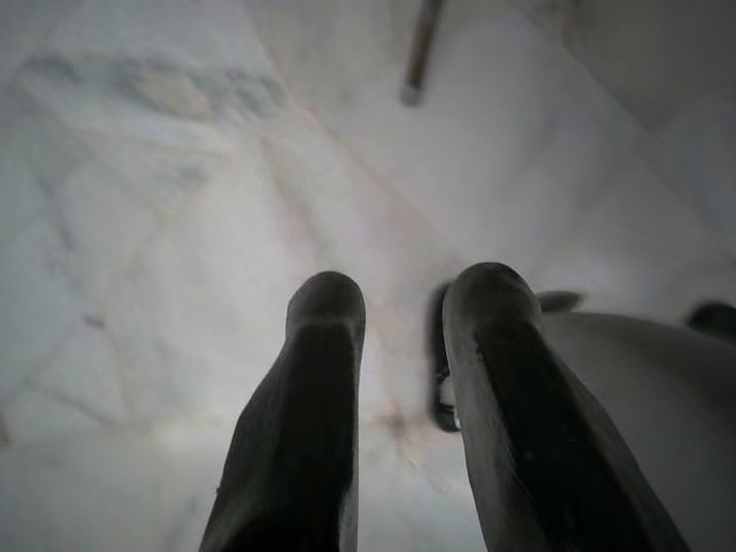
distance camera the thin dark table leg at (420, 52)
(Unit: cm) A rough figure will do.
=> Depth: 53 centimetres.
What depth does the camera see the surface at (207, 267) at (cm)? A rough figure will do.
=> About 62 centimetres.
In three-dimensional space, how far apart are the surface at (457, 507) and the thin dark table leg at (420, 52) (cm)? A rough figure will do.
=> I'd say 57 centimetres.
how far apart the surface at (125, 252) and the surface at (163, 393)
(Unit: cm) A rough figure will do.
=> Around 20 centimetres.
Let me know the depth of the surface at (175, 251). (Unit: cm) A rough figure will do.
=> Approximately 62 centimetres.
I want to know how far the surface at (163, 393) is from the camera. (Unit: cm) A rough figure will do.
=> Estimated at 64 centimetres.
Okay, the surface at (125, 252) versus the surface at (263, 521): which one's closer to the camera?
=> Going with the surface at (263, 521).
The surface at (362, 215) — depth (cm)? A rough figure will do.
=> Roughly 60 centimetres from the viewpoint.
